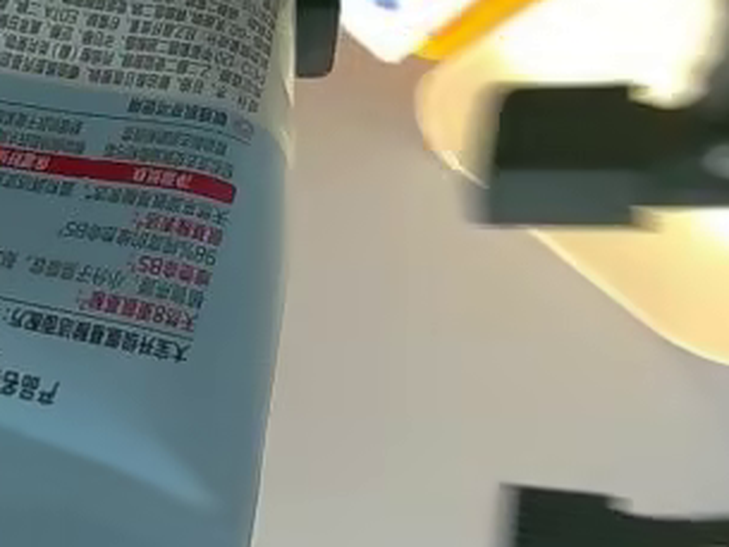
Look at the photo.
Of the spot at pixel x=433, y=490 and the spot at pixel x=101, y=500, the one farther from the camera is the spot at pixel x=433, y=490.
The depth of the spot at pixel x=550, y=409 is 48.2 centimeters.
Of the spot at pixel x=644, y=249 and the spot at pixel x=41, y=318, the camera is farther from the spot at pixel x=644, y=249.
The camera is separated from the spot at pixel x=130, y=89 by 11.4 centimeters.
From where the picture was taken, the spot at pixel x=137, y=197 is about 10.5 centimeters away.
